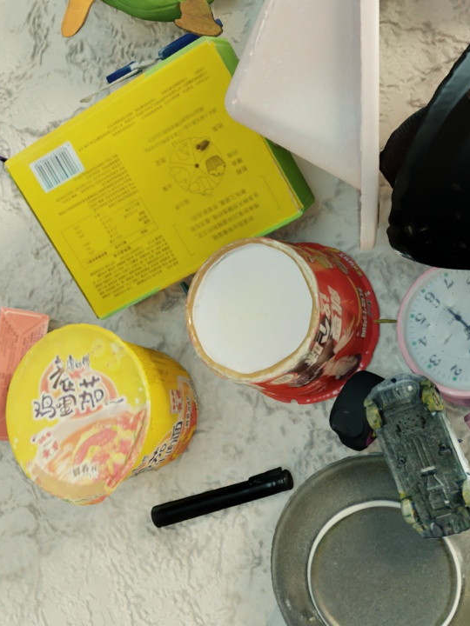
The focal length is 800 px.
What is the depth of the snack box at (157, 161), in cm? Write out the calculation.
Endpoints: (73, 280), (290, 153)
True size ≈ 21.1 cm
Apparent size = √((290 − 73)² + (280 − 153)²) = 251 px
Distance = focal length × true size / apparent size = 800 × 21.1 / 251 = 67.3 cm
